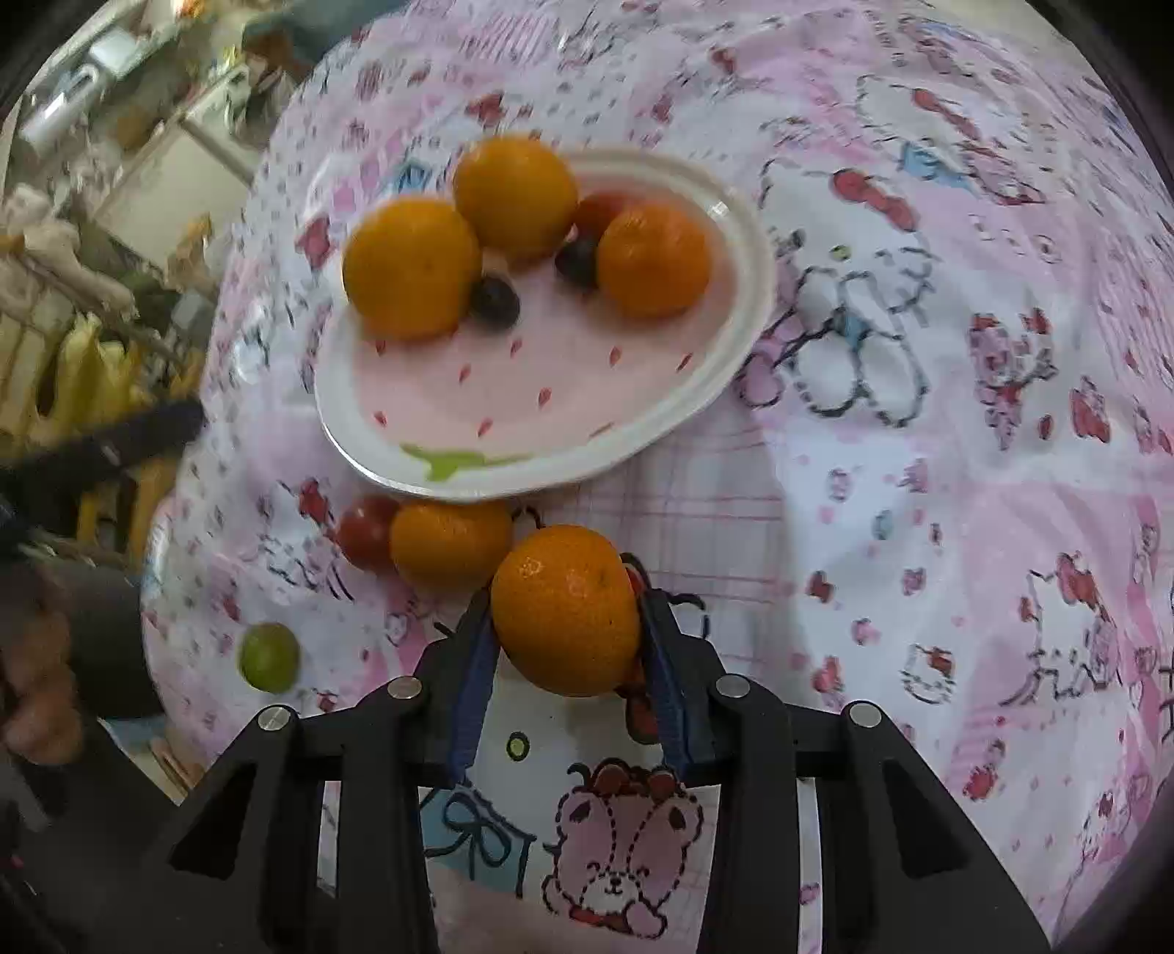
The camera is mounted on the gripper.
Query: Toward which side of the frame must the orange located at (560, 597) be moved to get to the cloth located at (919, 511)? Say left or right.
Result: right
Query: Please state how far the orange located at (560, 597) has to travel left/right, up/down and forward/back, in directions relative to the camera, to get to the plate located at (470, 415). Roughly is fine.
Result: 37 mm left, 53 mm up and 76 mm forward
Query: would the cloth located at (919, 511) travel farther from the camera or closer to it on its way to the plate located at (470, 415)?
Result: farther
